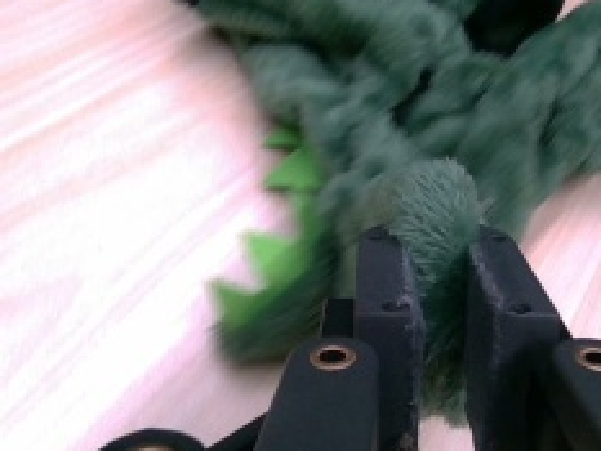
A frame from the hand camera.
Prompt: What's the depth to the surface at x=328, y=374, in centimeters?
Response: 6.7

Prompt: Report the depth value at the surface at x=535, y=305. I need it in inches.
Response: 2.9

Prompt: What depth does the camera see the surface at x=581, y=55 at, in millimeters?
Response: 185

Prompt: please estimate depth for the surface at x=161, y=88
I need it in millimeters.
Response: 224

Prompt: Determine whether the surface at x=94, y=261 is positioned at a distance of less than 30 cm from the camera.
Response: yes

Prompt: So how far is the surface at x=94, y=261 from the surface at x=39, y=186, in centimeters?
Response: 3.4

